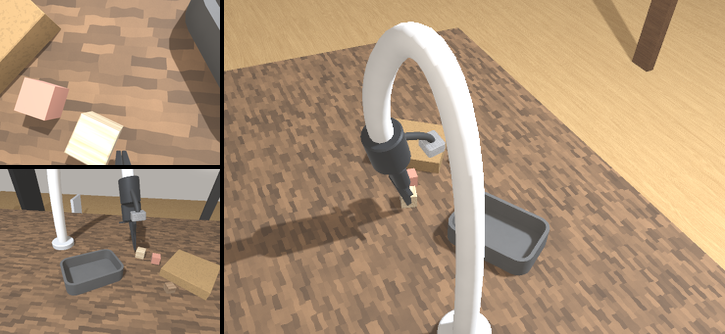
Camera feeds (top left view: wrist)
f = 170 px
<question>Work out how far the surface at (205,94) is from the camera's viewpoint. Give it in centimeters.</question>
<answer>14.8 centimeters</answer>
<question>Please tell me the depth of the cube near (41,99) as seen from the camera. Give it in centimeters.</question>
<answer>14.3 centimeters</answer>
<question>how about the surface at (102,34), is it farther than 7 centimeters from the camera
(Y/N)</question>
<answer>Y</answer>
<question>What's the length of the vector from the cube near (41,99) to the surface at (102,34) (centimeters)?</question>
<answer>8.3 centimeters</answer>
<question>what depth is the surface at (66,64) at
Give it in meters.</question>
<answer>0.174 meters</answer>
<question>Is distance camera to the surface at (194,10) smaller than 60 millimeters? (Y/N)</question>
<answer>N</answer>
